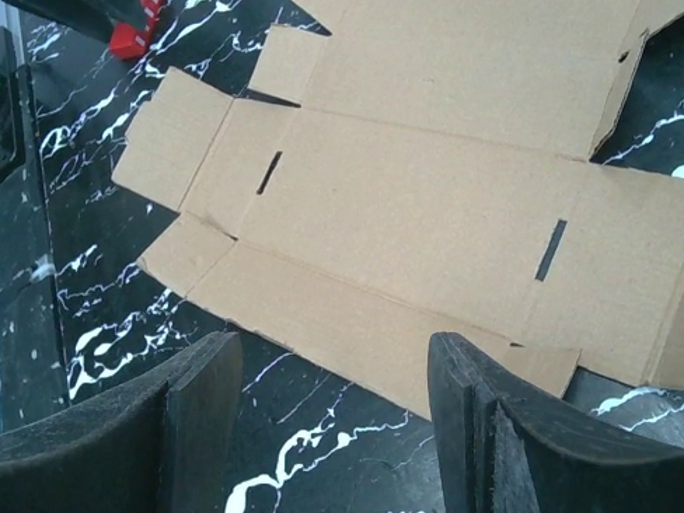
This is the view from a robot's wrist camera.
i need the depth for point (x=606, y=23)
26.9 centimeters
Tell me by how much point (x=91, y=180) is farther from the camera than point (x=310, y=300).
14.1 centimeters
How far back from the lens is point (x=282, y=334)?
28.3 centimeters
